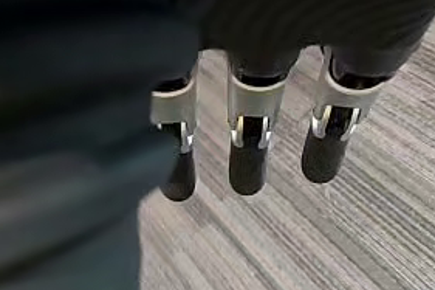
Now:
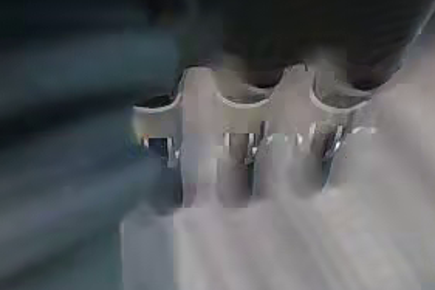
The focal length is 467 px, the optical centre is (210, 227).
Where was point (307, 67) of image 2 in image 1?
on the gripper
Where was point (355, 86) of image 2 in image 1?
on the gripper
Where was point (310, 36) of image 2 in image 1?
on the gripper
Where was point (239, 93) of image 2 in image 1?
on the gripper
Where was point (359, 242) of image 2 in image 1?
out of view
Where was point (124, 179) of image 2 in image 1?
on the gripper
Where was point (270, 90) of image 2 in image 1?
on the gripper
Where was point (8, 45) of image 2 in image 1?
on the gripper
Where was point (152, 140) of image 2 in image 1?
on the gripper
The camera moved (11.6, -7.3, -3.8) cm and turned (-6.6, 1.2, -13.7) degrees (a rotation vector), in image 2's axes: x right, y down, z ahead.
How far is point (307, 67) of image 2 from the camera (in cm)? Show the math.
Match in image 1: it moves with the camera, so can't triangulate
Depth by eye ≈ 9.2 cm
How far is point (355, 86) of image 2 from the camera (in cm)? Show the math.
Match in image 1: it moves with the camera, so can't triangulate
Depth by eye ≈ 10.2 cm
